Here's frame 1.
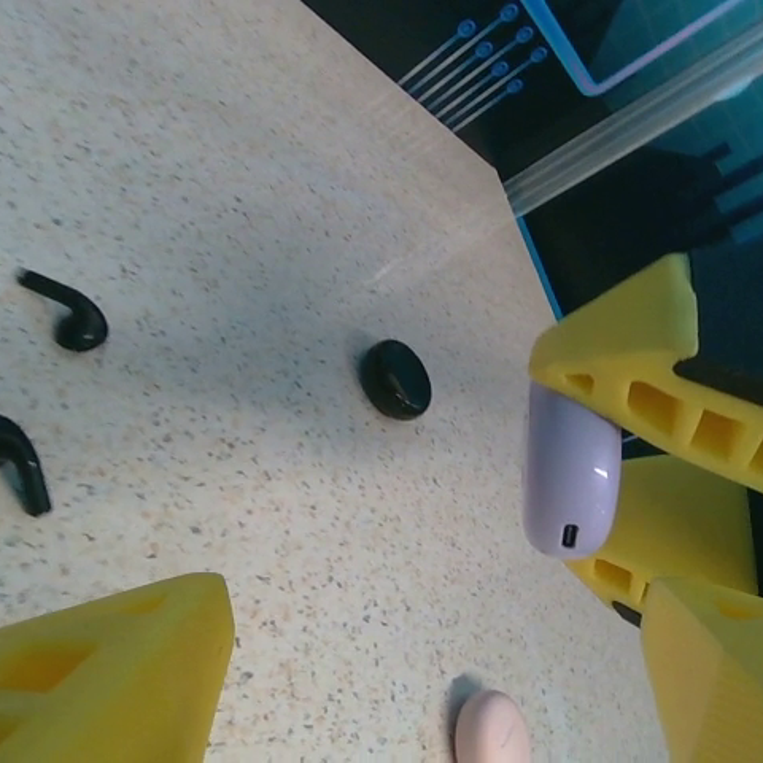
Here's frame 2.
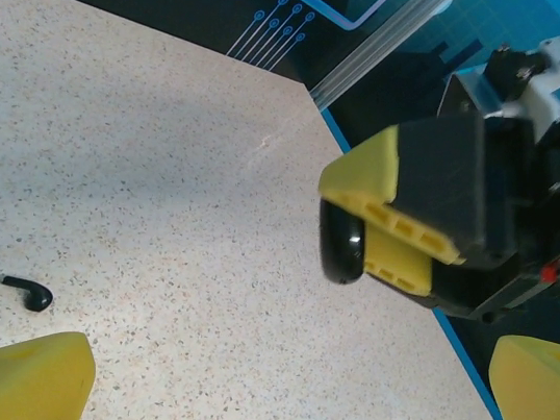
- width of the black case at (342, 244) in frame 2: 19 millimeters
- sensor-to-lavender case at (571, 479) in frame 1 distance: 128 millimeters
